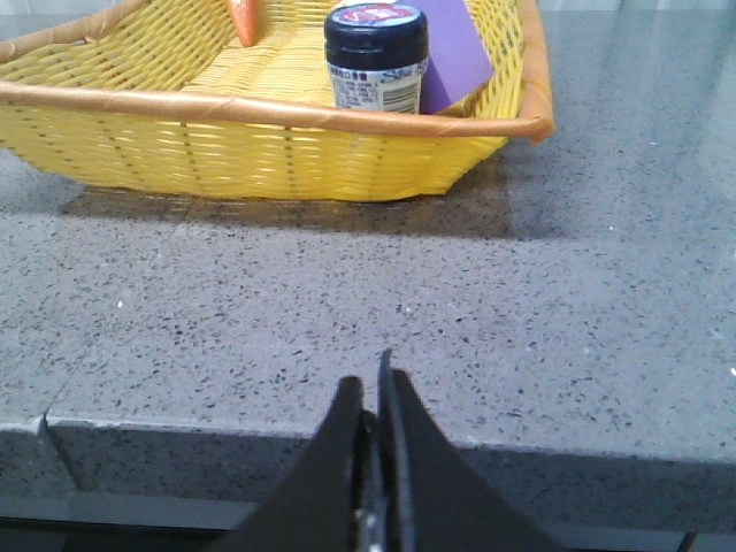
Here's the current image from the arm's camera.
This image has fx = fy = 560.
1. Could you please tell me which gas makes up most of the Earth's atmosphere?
Nitrogen
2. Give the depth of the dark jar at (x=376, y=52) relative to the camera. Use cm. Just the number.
24.8
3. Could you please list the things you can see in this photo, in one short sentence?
There is a basket with a lidded jar, a purple object and an orange object in it, and a dark gripper in front.
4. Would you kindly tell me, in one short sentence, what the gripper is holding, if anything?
The gripper doesn't appear to be holding anything.
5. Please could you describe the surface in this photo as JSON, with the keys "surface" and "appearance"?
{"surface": "stone-like countertop", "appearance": "grey and speckled"}
